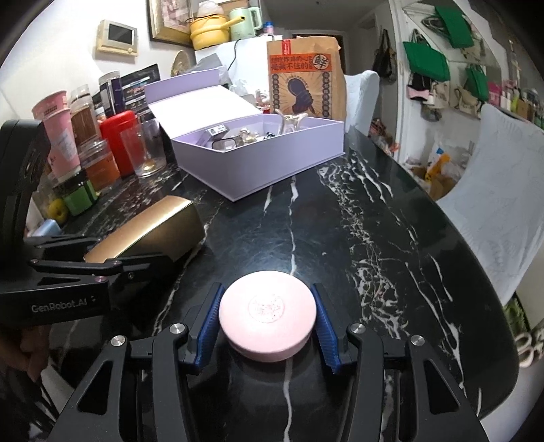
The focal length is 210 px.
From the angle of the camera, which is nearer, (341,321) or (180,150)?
(341,321)

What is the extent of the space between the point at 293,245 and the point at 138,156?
0.355 metres

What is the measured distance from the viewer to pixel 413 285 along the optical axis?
0.120 meters

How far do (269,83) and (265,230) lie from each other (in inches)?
14.66

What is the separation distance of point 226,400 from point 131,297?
10.4 cm

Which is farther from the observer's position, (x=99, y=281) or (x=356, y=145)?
(x=356, y=145)

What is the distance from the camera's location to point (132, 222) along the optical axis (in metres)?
0.144

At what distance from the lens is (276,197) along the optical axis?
0.230m

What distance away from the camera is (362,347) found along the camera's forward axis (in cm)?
6.5

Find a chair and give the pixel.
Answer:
[503,190]

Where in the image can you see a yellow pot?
[207, 29]

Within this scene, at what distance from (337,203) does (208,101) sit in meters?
0.426

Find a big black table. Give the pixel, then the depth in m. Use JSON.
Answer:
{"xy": [391, 221], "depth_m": 0.177}

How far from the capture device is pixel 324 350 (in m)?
0.082

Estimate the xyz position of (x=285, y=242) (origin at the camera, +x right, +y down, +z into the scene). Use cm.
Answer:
(1.4, 0.9, 17.1)

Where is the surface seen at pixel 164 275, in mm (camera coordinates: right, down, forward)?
(-77, 32, 141)

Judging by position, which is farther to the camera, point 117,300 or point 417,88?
point 417,88

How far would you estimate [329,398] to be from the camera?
0.253 ft

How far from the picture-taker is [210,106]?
0.415 meters

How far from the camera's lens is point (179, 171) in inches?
13.93
